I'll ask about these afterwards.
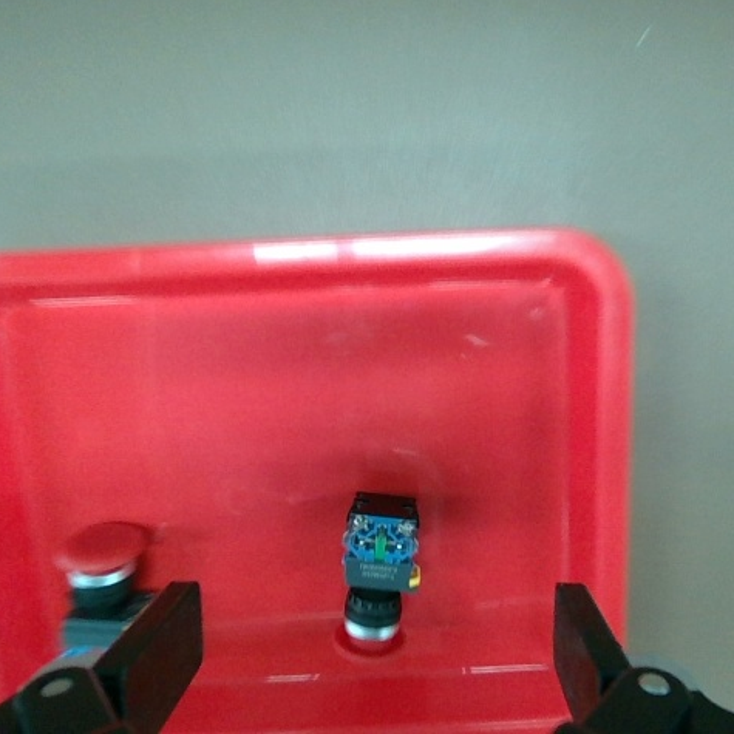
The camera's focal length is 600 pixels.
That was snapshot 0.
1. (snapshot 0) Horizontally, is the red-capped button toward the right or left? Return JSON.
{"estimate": "left"}
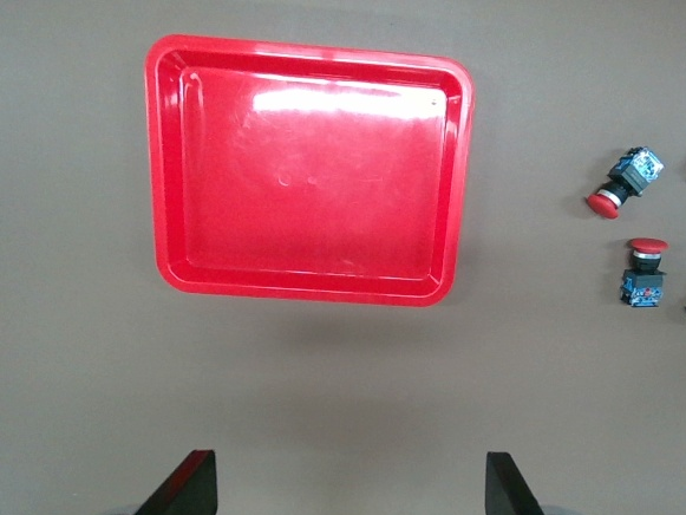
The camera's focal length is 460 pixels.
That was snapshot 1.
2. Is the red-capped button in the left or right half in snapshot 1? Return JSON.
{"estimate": "right"}
